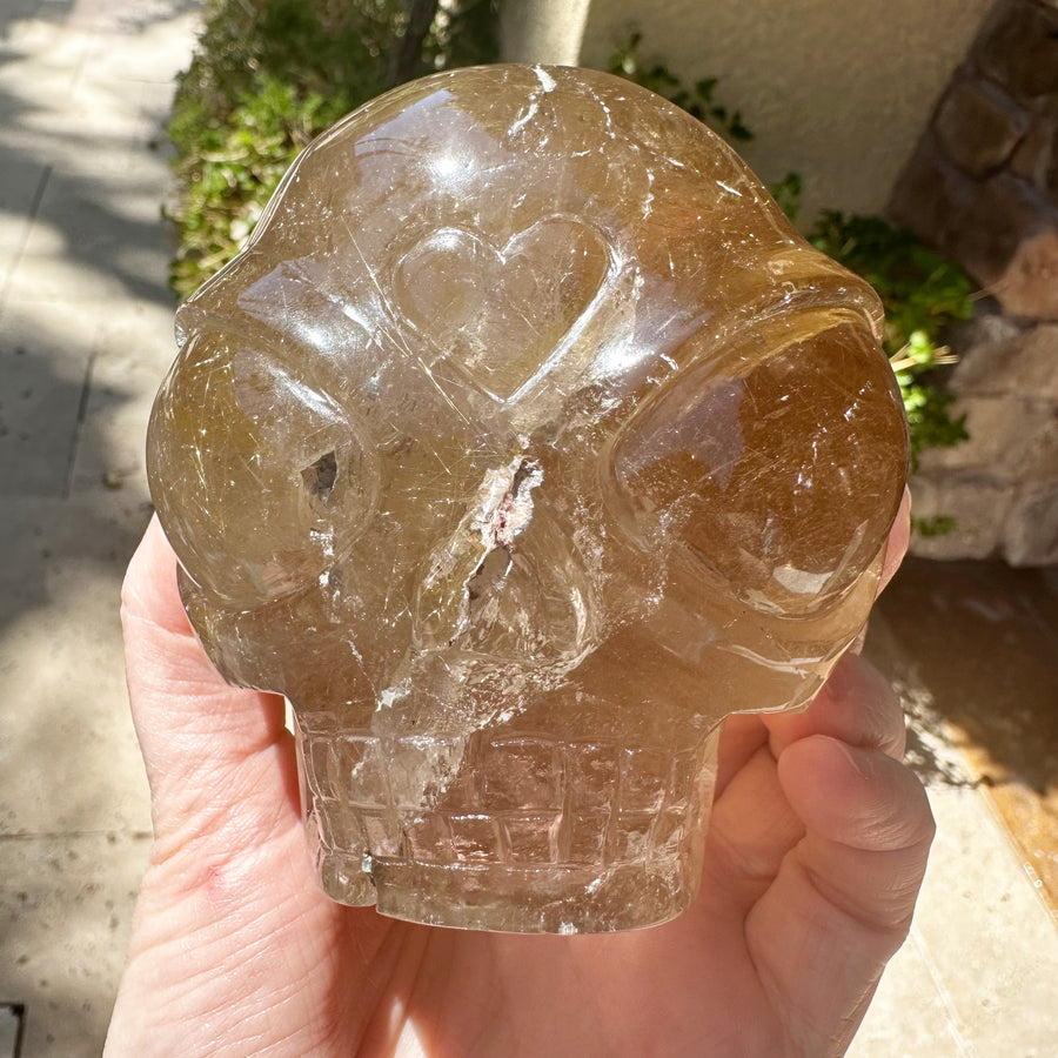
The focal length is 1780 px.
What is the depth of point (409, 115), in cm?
21.5
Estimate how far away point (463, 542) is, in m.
0.209
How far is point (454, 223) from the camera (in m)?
0.207
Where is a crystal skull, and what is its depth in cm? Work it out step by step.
Location: (524, 488)
Endpoints: (507, 929), (542, 71)
Apparent size = sqrt((542 - 507)^2 + (929 - 71)^2) = 859 px
Physical size ≈ 10.2 cm
Depth = focal length * physical size / apparent size = 1780 * 10.2 / 859 = 21.1 cm
